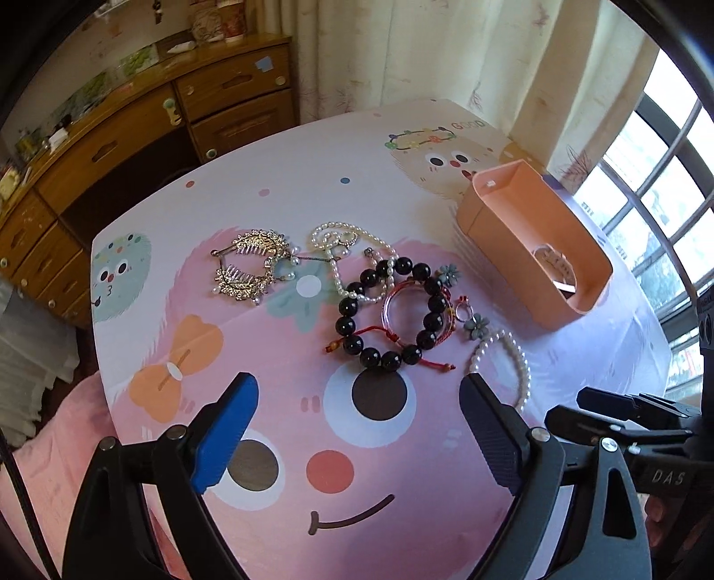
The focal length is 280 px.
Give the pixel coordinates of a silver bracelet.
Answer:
[556,268]

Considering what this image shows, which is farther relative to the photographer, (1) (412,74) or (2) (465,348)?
(1) (412,74)

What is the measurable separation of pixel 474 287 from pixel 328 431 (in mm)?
176

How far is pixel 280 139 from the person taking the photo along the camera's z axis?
0.32 metres

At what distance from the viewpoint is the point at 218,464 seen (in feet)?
0.23

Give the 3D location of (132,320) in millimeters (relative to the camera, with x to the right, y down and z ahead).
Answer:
(-219, 18, 204)

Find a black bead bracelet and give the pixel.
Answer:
[388,308]

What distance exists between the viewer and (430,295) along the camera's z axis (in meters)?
0.23

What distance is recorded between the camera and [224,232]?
24.8 centimetres

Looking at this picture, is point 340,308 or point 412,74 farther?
point 412,74

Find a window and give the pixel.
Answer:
[661, 179]

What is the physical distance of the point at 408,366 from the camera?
205 millimetres

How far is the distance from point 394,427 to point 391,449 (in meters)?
0.02

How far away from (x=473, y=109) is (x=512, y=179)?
0.762 ft

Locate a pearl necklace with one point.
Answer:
(344, 250)

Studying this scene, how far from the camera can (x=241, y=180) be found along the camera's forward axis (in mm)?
281

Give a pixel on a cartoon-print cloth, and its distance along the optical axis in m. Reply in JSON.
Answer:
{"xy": [277, 357], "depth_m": 0.203}

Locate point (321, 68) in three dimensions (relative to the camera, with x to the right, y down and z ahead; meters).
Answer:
(-0.085, -0.596, 0.505)

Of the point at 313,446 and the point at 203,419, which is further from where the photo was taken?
the point at 313,446

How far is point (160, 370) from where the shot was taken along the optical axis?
0.619 feet

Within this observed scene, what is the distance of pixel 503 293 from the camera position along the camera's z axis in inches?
9.30

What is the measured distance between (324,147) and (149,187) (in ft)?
2.21

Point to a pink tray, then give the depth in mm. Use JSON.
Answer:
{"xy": [504, 232], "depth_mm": 215}
